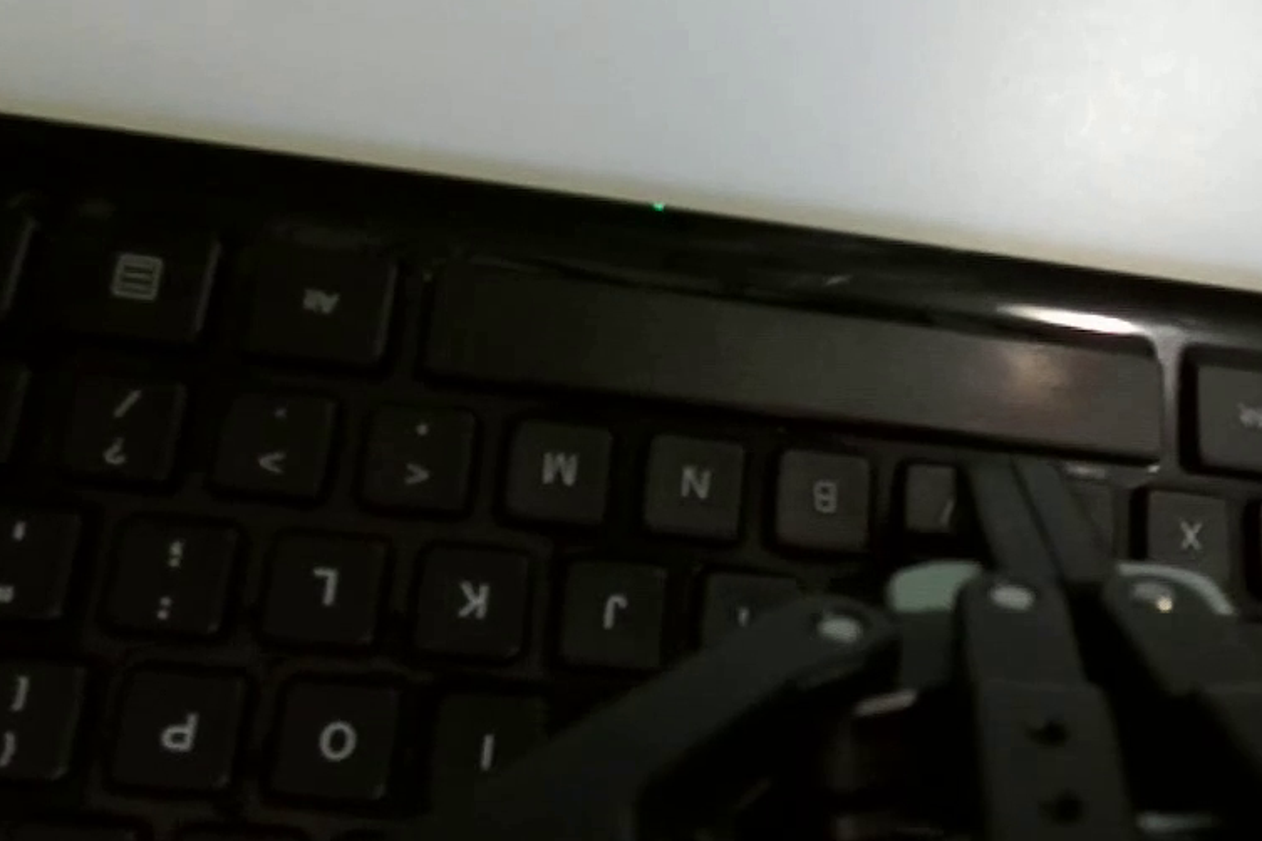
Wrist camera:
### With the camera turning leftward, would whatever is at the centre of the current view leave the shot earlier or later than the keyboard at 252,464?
earlier

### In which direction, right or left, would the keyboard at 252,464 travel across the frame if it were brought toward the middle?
right

